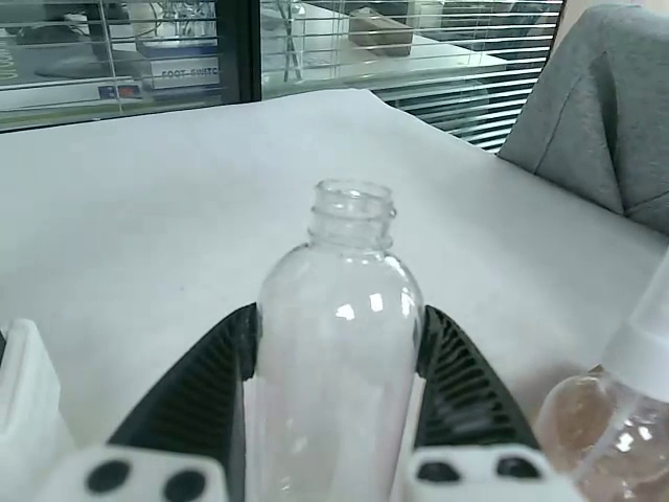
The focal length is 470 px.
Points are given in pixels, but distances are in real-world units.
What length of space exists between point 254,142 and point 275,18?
0.378m

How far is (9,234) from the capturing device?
1.176 ft

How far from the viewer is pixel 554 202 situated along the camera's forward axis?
46.4cm

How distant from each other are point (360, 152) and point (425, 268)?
0.219 m

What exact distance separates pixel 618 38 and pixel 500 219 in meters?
0.164

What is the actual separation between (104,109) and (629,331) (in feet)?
2.687

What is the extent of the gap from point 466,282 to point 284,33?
0.649m

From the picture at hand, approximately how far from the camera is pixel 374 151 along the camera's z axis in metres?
0.540

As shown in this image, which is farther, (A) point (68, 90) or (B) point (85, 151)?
(A) point (68, 90)

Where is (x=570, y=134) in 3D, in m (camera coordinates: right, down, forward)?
(0.208, -0.109, 0.440)

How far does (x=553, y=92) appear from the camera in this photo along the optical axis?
0.433 metres

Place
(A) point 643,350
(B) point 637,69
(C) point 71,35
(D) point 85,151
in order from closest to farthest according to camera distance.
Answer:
(A) point 643,350, (B) point 637,69, (D) point 85,151, (C) point 71,35

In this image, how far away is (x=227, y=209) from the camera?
1.349ft

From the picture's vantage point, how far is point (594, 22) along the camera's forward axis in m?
0.368

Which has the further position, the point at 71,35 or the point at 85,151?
the point at 71,35

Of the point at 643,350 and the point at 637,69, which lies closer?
the point at 643,350

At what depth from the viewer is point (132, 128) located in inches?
21.48

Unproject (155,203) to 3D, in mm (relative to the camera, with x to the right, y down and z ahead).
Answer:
(-166, -42, 411)

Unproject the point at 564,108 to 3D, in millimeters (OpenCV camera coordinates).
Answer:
(198, -130, 429)

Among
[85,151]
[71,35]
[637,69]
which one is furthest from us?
[71,35]

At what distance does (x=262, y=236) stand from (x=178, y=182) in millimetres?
123

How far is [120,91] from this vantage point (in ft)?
2.471

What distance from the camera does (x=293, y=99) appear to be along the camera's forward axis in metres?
0.670
